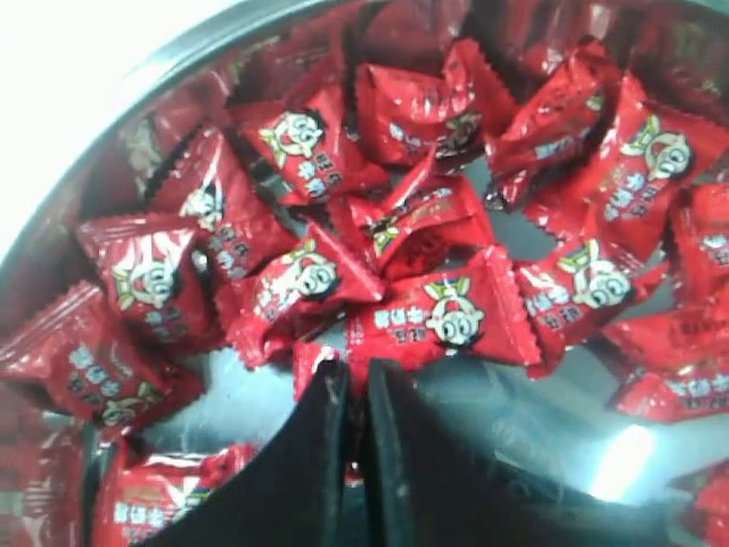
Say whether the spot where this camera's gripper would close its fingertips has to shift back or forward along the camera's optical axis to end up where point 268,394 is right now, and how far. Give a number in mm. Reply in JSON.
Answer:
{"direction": "forward", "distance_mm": 24}

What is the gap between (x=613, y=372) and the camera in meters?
0.13

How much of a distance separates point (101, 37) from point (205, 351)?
103 mm

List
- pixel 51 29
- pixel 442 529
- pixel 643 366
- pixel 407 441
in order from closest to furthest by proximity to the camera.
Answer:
pixel 442 529, pixel 407 441, pixel 643 366, pixel 51 29

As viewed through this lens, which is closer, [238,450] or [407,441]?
[407,441]

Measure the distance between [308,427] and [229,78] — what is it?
0.283ft

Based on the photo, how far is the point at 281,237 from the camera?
0.14 m

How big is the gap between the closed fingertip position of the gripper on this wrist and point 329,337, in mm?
27

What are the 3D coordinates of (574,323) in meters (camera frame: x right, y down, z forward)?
(0.045, 0.016, 0.121)

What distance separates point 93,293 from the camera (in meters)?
0.13

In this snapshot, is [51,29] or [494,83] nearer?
[494,83]

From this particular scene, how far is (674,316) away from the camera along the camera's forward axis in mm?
122

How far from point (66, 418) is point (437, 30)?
0.431ft

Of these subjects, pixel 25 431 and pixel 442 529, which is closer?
pixel 442 529

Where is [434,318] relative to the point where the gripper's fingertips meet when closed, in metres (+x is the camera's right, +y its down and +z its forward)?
(0.017, -0.016, 0.007)

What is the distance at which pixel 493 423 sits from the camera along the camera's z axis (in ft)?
0.45

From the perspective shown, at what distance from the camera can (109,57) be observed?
172 mm

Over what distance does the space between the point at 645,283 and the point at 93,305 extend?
12.0cm

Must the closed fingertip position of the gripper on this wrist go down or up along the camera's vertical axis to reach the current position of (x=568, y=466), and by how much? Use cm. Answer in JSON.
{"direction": "down", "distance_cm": 1.9}

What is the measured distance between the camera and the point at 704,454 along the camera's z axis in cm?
12.9

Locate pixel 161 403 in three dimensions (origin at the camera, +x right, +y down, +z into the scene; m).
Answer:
(-0.051, 0.039, 0.142)

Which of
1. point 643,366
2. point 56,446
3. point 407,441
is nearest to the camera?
point 407,441

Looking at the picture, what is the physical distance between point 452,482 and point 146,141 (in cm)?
10.4

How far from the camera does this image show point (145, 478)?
0.431ft

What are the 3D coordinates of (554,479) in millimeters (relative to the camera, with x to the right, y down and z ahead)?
(45, 54, 134)

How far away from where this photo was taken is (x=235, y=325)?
0.464 feet
